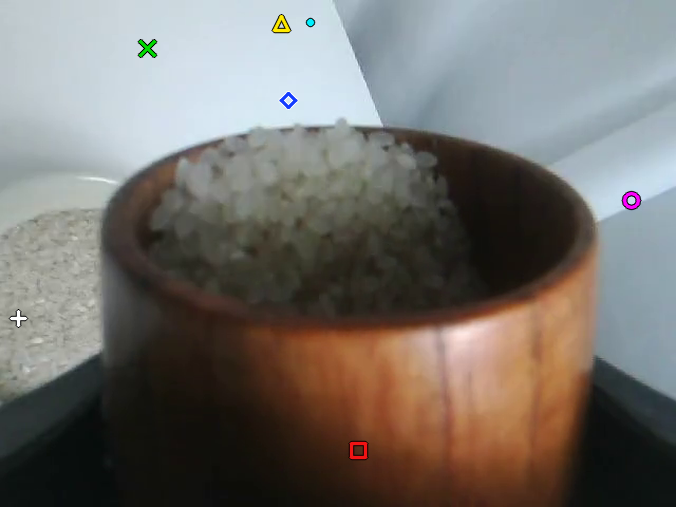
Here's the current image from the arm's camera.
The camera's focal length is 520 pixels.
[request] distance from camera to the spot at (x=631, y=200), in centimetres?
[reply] About 42.8 cm from the camera.
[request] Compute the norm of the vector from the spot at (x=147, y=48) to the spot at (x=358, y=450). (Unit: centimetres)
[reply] Just about 37.8 cm.
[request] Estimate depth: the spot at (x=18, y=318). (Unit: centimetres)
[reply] 22.1 cm, roughly.
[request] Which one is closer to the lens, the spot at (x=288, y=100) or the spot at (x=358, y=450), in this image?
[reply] The spot at (x=358, y=450), it seems.
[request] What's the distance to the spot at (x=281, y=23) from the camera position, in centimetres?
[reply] Somewhere near 48.7 cm.
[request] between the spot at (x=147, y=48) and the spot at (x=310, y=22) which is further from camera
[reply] The spot at (x=310, y=22) is deeper.
